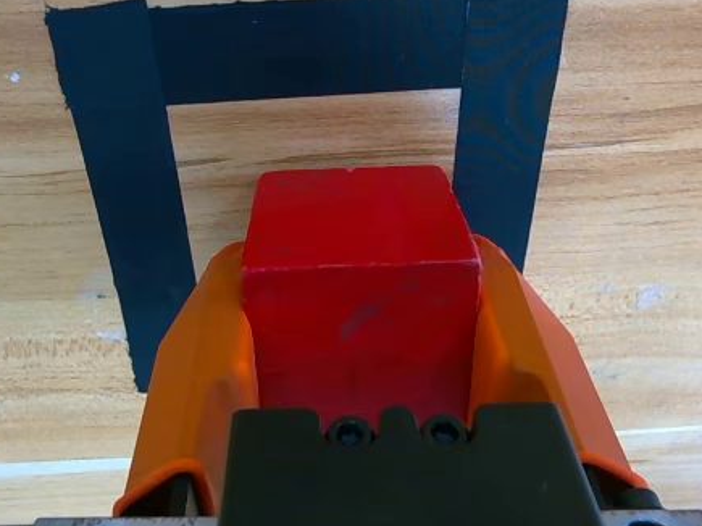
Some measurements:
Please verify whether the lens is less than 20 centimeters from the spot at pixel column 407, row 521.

Yep.

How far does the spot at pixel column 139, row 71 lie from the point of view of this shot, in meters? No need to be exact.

0.13 meters.

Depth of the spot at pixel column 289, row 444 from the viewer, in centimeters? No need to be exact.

8 centimeters.

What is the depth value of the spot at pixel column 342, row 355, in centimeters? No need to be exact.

12 centimeters.

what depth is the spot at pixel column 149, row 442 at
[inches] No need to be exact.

4 inches.

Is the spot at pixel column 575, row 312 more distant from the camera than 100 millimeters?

Yep.

